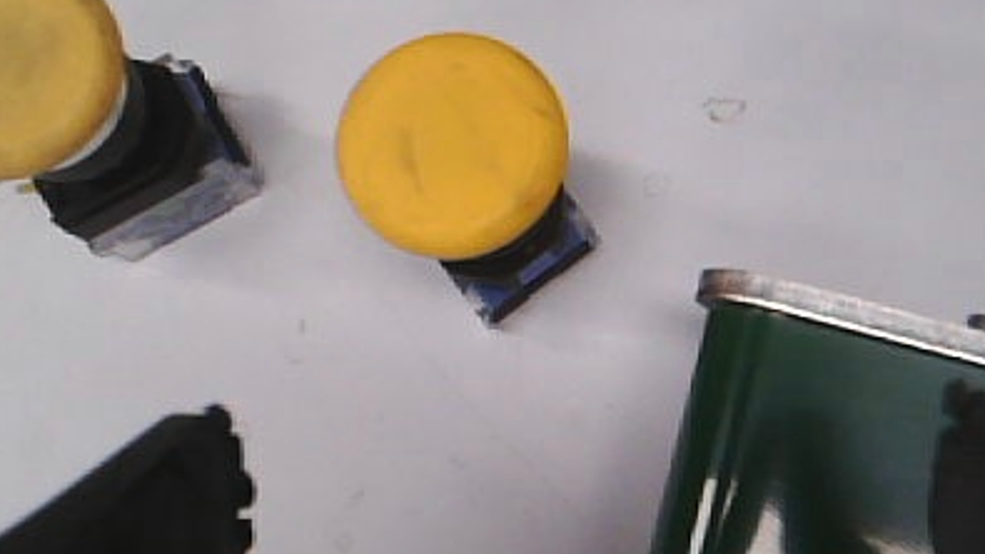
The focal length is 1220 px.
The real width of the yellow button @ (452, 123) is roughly 0.037m.
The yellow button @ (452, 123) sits 0.193m from the camera.
